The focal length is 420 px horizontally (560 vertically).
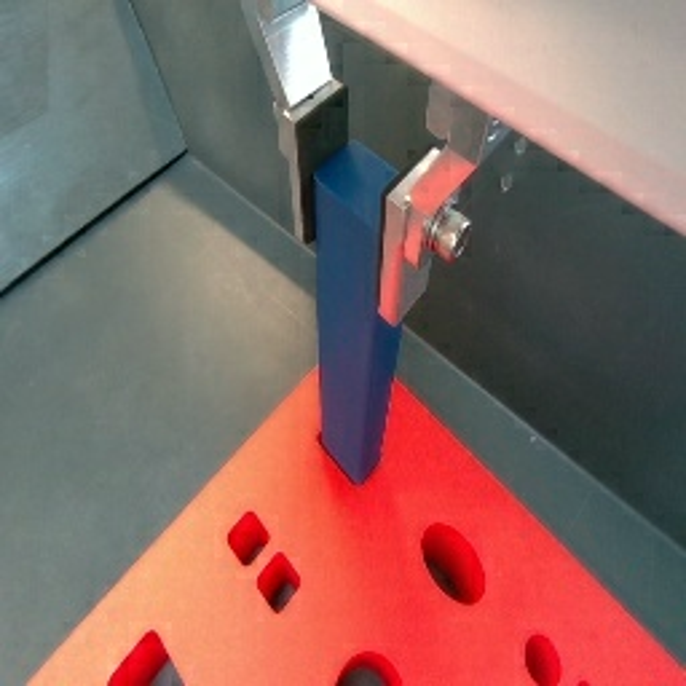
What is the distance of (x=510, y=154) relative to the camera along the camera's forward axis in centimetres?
25.8

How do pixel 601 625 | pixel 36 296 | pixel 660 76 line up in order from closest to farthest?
pixel 660 76 → pixel 601 625 → pixel 36 296

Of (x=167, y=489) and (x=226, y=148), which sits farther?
(x=226, y=148)

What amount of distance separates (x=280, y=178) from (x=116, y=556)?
0.258 metres

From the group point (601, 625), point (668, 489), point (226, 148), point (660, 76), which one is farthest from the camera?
point (226, 148)

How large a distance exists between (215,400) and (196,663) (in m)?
0.148

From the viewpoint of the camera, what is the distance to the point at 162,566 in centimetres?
21.7

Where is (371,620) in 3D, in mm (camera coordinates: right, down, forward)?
(18, 105, 209)

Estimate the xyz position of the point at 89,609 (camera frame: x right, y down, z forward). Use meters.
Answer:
(-0.149, 0.121, 0.251)

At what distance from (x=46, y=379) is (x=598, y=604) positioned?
38.5 cm

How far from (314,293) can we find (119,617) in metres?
0.231

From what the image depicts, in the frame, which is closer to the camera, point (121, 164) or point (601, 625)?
point (601, 625)

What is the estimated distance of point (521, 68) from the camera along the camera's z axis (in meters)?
0.067

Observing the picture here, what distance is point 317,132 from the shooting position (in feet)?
0.425

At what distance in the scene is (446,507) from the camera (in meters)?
0.236

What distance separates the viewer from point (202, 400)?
0.318 meters

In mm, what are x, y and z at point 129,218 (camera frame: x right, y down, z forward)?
(-201, -91, 406)

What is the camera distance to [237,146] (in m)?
0.401

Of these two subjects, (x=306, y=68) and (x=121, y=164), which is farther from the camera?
(x=121, y=164)

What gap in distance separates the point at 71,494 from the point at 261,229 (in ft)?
0.752

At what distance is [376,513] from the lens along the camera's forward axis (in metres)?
0.234

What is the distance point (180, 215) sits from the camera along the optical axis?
411 millimetres

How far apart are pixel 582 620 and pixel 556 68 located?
0.222m
